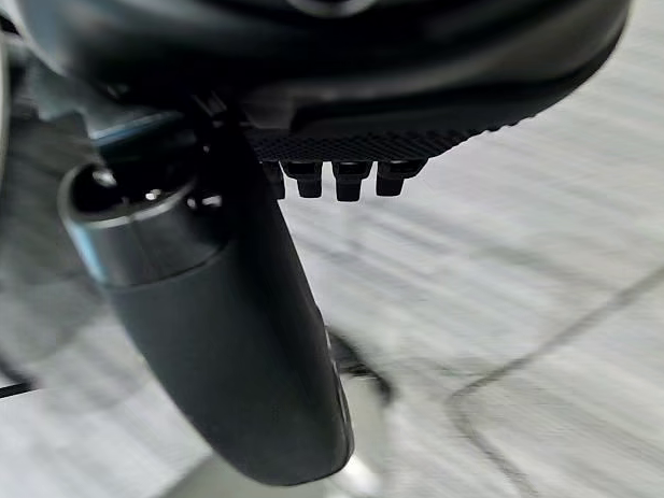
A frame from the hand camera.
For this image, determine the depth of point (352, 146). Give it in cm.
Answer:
7.7 cm
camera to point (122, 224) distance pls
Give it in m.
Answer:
0.048 m
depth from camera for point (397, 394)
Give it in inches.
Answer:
22.7 in
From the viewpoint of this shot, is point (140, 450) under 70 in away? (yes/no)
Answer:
yes
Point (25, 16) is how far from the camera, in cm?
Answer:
4.5 cm
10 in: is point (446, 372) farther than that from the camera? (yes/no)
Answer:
yes
